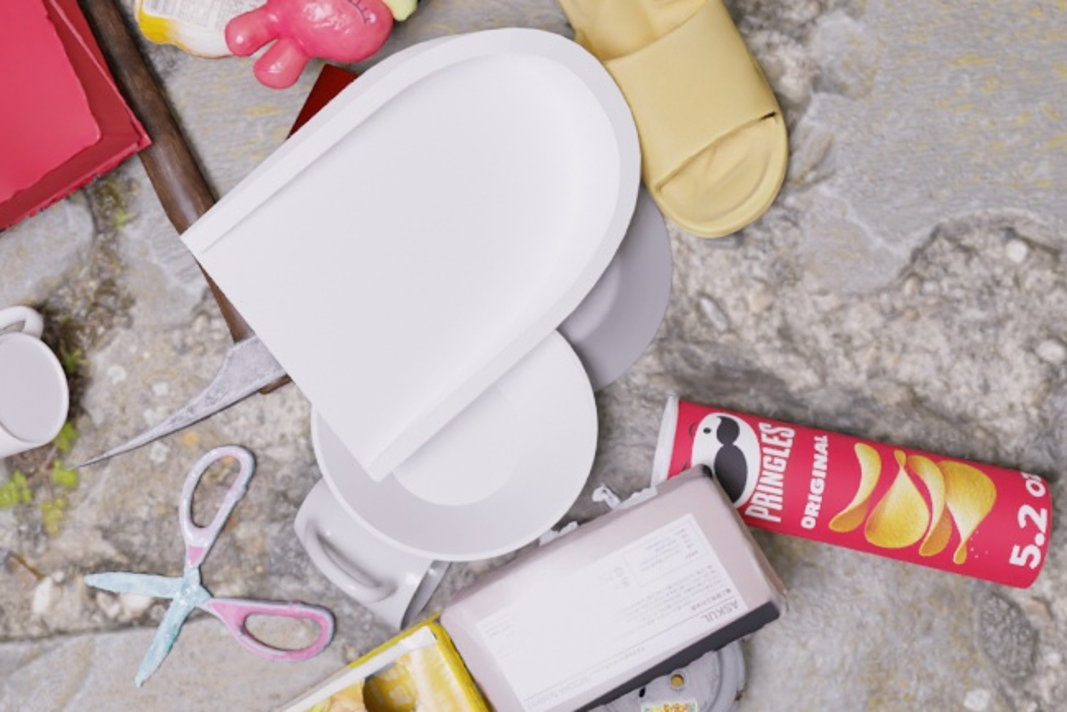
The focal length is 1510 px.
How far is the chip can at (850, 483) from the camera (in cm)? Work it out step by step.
Edges: (656, 445), (1050, 536)
Real size parallel to the image plane: about 24.3 cm
Apparent size = sqrt((1050 - 656)^2 + (536 - 445)^2) = 404 px
Distance = focal length * real size / apparent size = 1510 * 24.3 / 404 = 90.8 cm
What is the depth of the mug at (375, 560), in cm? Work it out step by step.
Edges: (296, 514), (427, 602)
Real size parallel to the image plane: about 9.7 cm
Apparent size = sqrt((427 - 296)^2 + (602 - 514)^2) = 158 px
Distance = focal length * real size / apparent size = 1510 * 9.7 / 158 = 92.7 cm
